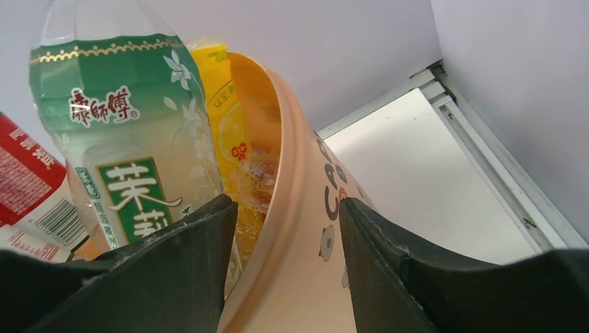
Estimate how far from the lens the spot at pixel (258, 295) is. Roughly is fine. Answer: 13 centimetres
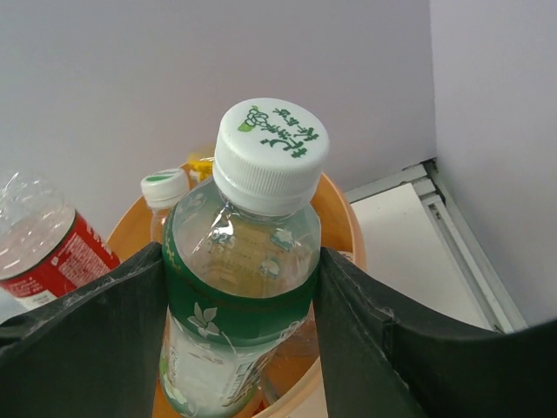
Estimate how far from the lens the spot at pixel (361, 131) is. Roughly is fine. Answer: 50 centimetres
